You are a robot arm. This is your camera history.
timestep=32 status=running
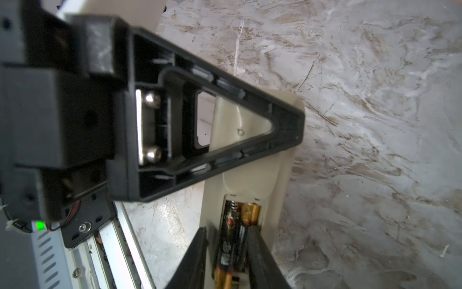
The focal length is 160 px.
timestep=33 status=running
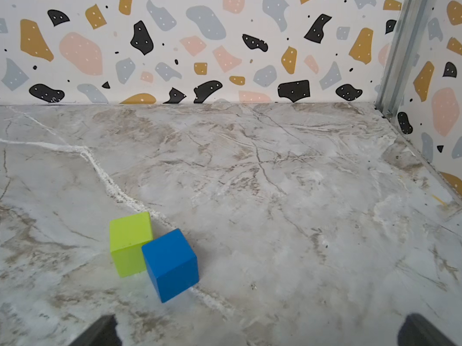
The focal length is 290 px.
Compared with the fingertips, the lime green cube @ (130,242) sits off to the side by nine centimetres to the left.
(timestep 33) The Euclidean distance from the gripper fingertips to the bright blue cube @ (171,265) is twelve centimetres.
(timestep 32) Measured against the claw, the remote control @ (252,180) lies right.
